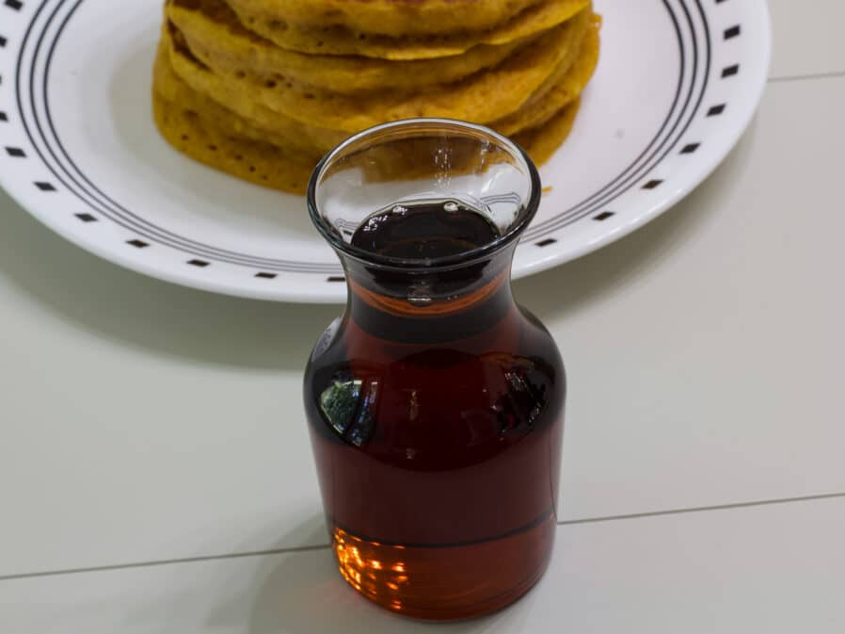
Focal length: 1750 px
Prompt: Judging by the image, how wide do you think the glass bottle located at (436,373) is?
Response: My estimate is 62 millimetres.

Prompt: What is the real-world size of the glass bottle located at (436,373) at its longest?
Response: Best guess, 120 millimetres.

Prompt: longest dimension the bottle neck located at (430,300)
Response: Best guess, 38 millimetres.

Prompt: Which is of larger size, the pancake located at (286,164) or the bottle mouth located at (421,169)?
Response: It'd be the pancake.

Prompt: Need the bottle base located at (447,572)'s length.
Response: Roughly 53 millimetres.

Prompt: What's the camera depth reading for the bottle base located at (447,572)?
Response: 444 millimetres from the camera.

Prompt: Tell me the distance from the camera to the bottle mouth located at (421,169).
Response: Somewhere near 431 millimetres.

